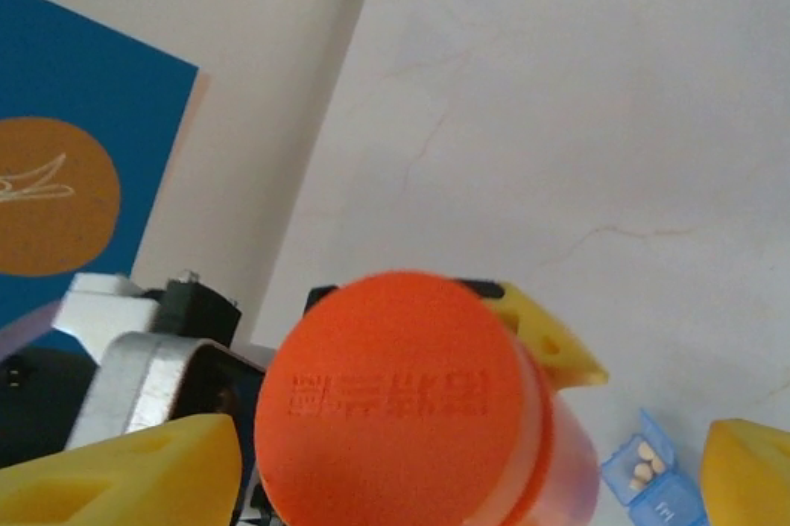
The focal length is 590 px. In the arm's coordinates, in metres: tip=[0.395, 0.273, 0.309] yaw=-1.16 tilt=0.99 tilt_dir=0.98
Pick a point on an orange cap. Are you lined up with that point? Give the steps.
Orange cap: at (400, 410)
Spot straight below the gripper: (470, 444)
Gap right in the picture ≈ -0.007 m
Gap up in the picture ≈ 0.005 m
Picture right, in the arm's axes = (cos(yaw), sin(yaw)) = (cos(-1.16), sin(-1.16)) = (0.399, -0.917)
Picture up, in the arm's axes = (-sin(yaw), cos(yaw)) = (0.917, 0.399)
Move = gap right × picture right + gap up × picture up = -0.007 × (0.399, -0.917) + 0.005 × (0.917, 0.399) = (0.002, 0.008) m
Target = tip + move = (0.395, 0.273) + (0.002, 0.008) = (0.397, 0.281) m
Distance to move = √(0.002² + 0.008²) = 0.008 m
Lined up (within 0.02 m)? 0.008 < 0.02, so yes
